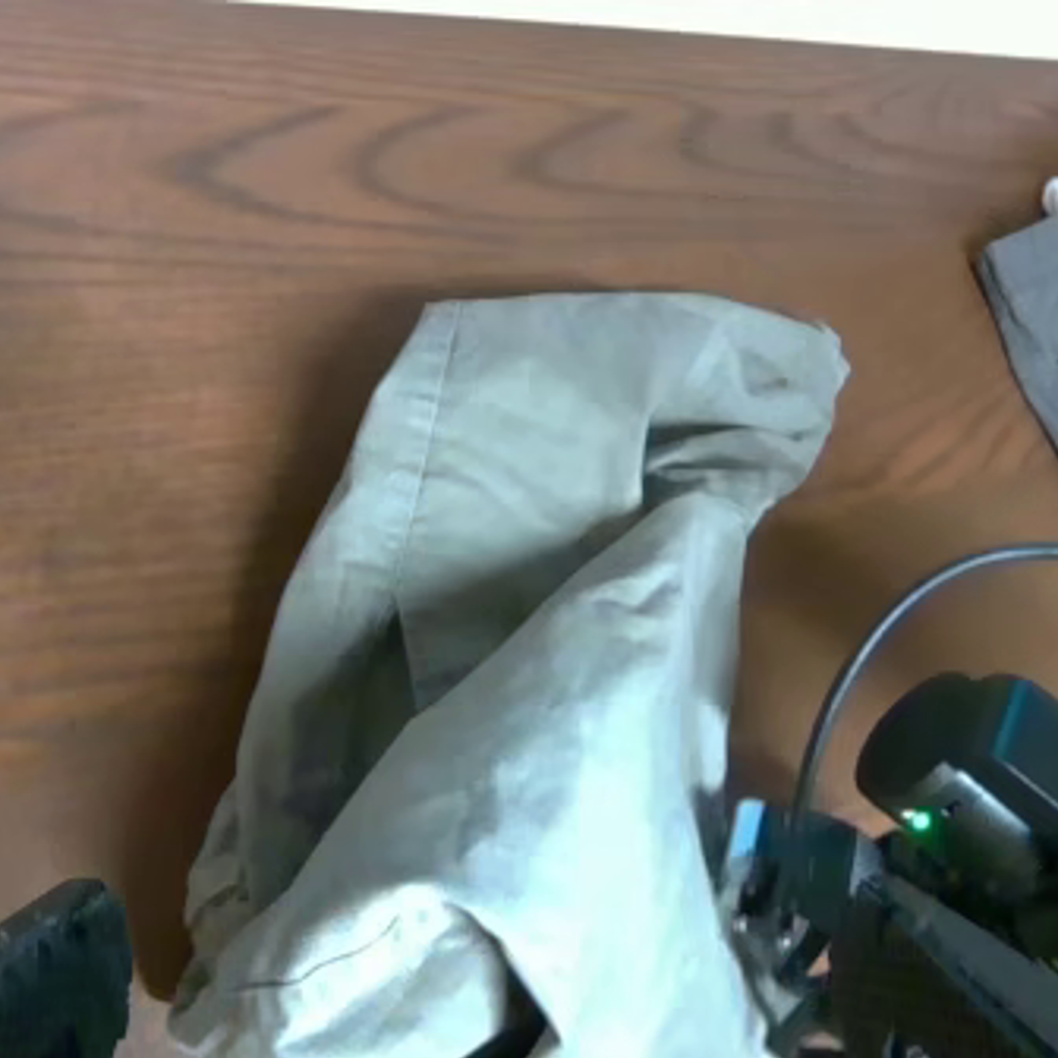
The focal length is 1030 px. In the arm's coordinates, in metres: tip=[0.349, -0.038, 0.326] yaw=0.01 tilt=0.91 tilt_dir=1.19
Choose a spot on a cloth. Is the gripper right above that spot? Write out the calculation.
Cloth: pixel (455, 867)
Going straight down, the gripper lands at: (82, 942)
Offset right in the image ~ 0.091 m
Offset up in the image ~ 0.022 m
Image right, in the arm's axes = (cos(yaw), sin(yaw)) = (cos(0.01), sin(0.01)) = (1.000, 0.010)
Image up, in the arm's axes = (-sin(yaw), cos(yaw)) = (-0.010, 1.000)
Move = offset right * image right + offset up * image up = 0.091 * (1.000, 0.010) + 0.022 * (-0.010, 1.000) = (0.091, 0.023) m
Target = tip + move = (0.349, -0.038) + (0.091, 0.023) = (0.440, -0.015) m
Length of the move = sqrt(0.091**2 + 0.023**2) = 0.094 m
Lined up (within 0.02 m)? 0.094 >= 0.02, so no
